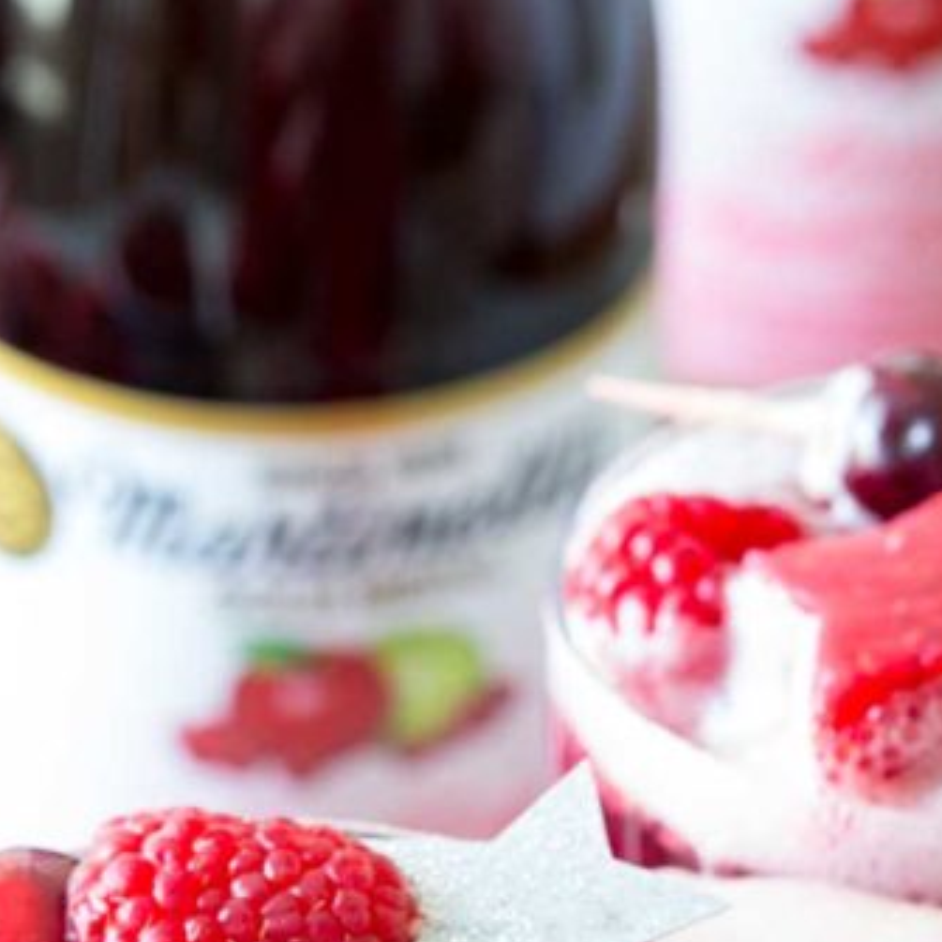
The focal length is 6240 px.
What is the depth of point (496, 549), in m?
0.717
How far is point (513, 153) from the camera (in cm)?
73.2
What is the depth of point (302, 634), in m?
0.711
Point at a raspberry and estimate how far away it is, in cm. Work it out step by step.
Location: (240, 920)
Opposite edges: (68, 901), (409, 937)
Span in pixels = √((409 - 68)² + (937 - 901)²) = 343 px
Real span ≈ 2.7 cm
Distance from the camera = focal length · real span / span in pixels = 6240 · 2.7 / 343 = 49.1 cm
